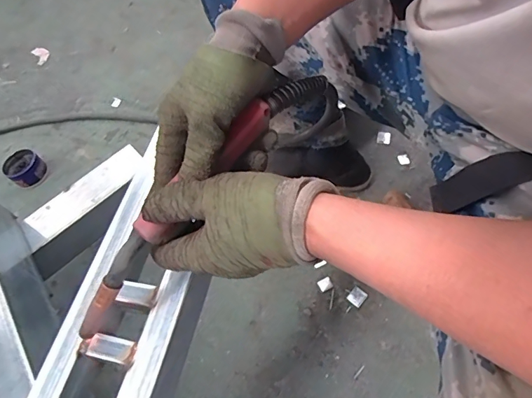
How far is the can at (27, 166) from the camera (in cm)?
97.2
